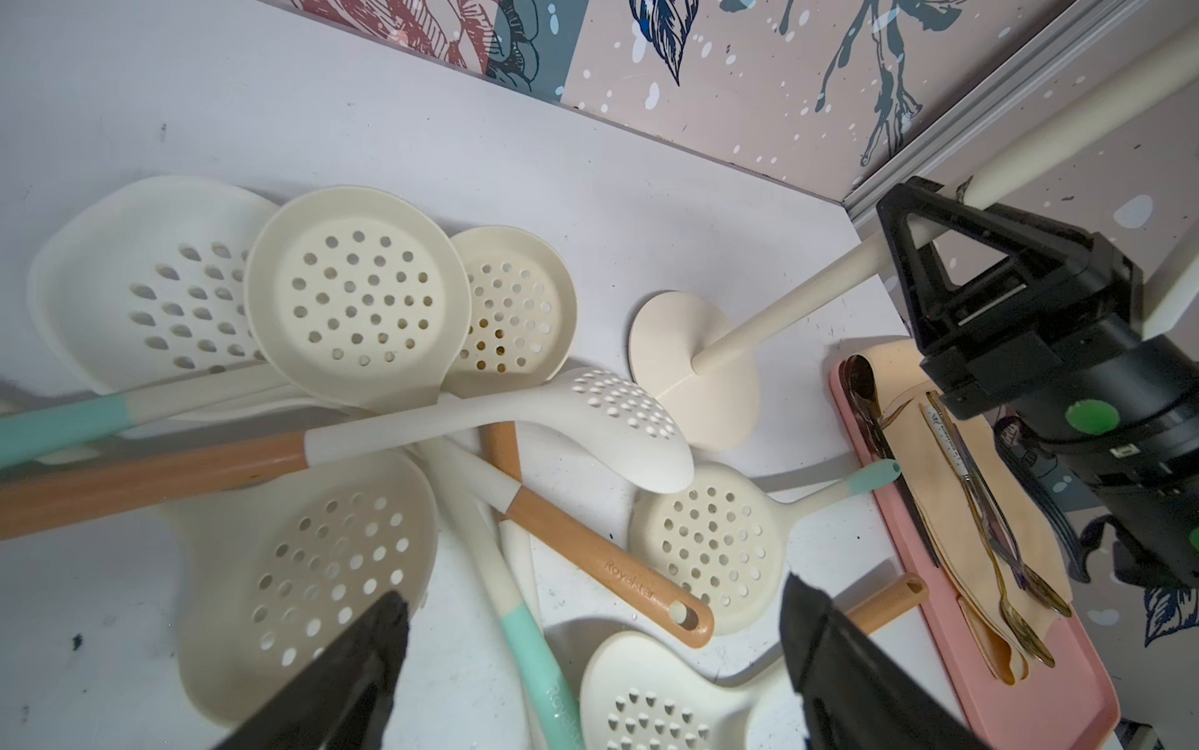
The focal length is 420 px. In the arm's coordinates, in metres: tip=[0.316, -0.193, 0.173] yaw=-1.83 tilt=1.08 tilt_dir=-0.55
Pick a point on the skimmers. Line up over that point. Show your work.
Skimmers: pixel (356, 299)
Where the gripper would land: (453, 623)
Gap right in the picture ≈ -0.081 m
Gap up in the picture ≈ 0.136 m
Picture right, in the arm's axes = (cos(yaw), sin(yaw)) = (cos(-1.83), sin(-1.83)) = (-0.256, -0.967)
Picture up, in the arm's axes = (-sin(yaw), cos(yaw)) = (0.967, -0.256)
Move = gap right × picture right + gap up × picture up = -0.081 × (-0.256, -0.967) + 0.136 × (0.967, -0.256) = (0.152, 0.044) m
New position = tip + move = (0.316, -0.193) + (0.152, 0.044) = (0.468, -0.149) m
Length of the move = √(0.152² + 0.044²) = 0.158 m
Lined up already (within 0.02 m)? 0.158 ≥ 0.02, so no
